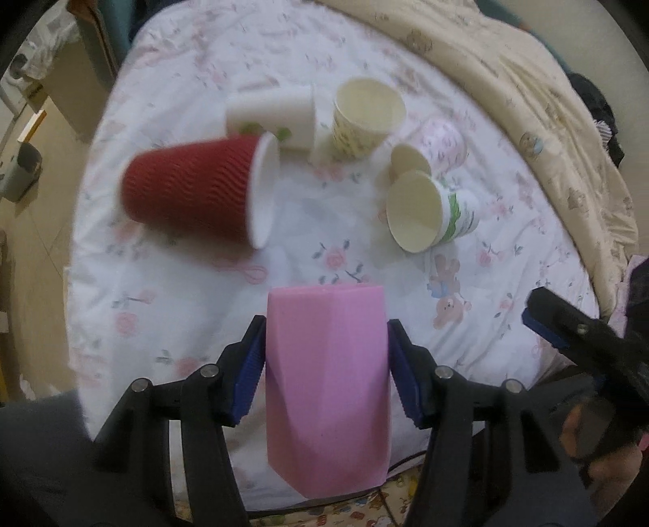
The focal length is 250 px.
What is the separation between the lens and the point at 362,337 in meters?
0.087

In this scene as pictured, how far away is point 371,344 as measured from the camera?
8.8 centimetres

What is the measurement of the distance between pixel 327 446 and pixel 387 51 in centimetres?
53.2

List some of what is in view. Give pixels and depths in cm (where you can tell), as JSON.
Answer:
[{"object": "pink faceted cup", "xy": [326, 381], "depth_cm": 8.0}, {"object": "green-printed cup", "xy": [430, 211], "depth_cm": 19.3}, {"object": "cream blanket", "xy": [507, 81]}, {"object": "yellow-patterned cup", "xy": [365, 118], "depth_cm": 19.4}, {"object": "pink-patterned cup", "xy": [439, 144], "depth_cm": 21.2}, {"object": "red ribbed cup", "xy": [195, 191], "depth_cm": 13.8}]

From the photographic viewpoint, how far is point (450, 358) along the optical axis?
0.210 meters

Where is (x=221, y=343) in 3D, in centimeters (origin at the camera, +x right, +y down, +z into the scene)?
(-8.2, 6.5, 17.6)

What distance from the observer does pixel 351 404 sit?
7.9cm

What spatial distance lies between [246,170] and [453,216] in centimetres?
16.4

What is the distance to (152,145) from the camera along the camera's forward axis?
19.0 centimetres

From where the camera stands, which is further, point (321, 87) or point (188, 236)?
point (321, 87)

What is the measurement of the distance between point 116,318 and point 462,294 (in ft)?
1.080

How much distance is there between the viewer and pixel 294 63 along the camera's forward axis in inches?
10.78

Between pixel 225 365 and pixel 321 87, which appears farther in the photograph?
pixel 321 87

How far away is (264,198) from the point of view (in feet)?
0.677

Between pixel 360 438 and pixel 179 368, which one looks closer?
pixel 360 438

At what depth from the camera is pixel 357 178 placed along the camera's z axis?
248mm

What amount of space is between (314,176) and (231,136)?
89 millimetres

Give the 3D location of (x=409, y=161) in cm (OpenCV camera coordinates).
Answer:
(8.4, -10.0, 22.6)
